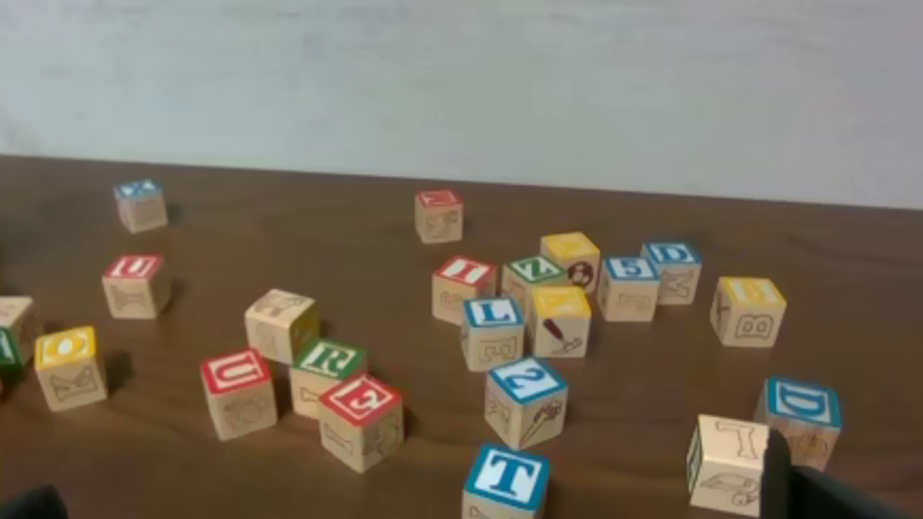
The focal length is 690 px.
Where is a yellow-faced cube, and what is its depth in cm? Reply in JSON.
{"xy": [749, 303], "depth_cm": 39.4}
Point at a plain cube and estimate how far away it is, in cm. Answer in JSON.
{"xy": [726, 449], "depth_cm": 29.6}
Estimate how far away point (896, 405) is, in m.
0.365
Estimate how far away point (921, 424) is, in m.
0.352
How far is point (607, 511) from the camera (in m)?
0.307
